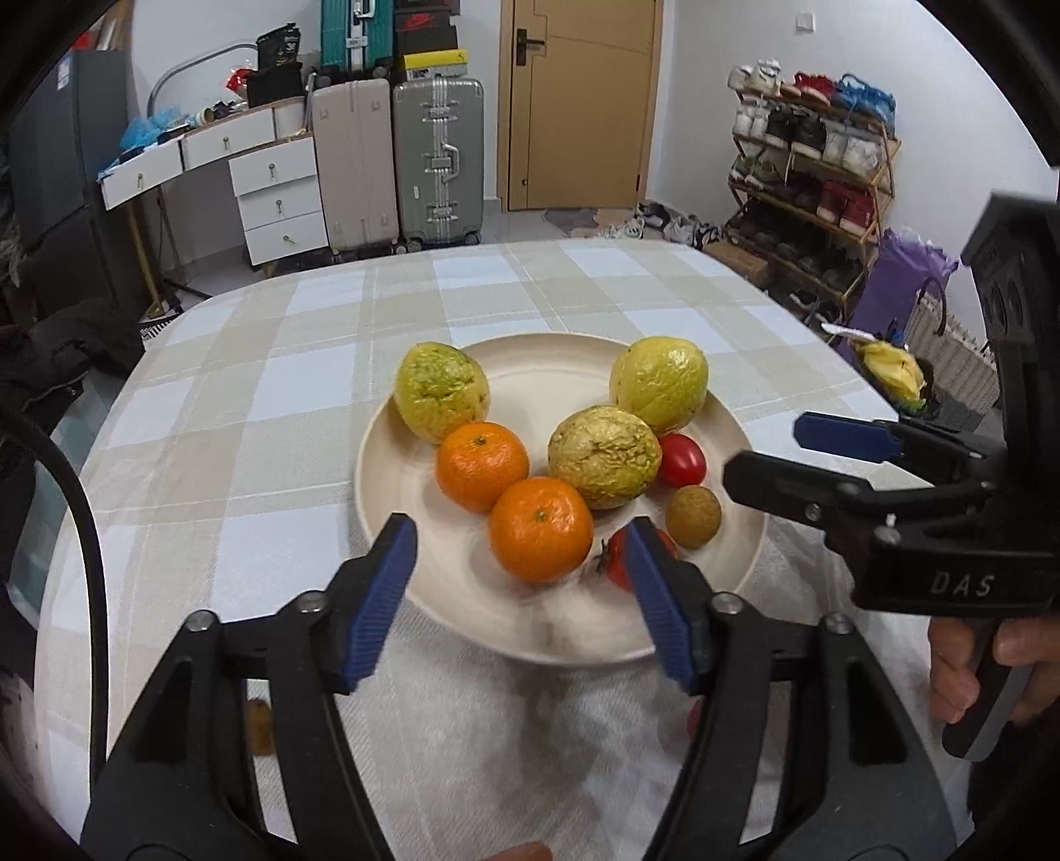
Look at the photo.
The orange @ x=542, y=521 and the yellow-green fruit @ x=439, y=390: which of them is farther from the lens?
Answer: The yellow-green fruit
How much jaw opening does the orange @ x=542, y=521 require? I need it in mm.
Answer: 46 millimeters
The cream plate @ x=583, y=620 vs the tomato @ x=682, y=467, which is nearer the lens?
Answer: The cream plate
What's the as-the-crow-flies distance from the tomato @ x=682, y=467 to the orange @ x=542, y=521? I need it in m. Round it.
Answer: 0.09 meters
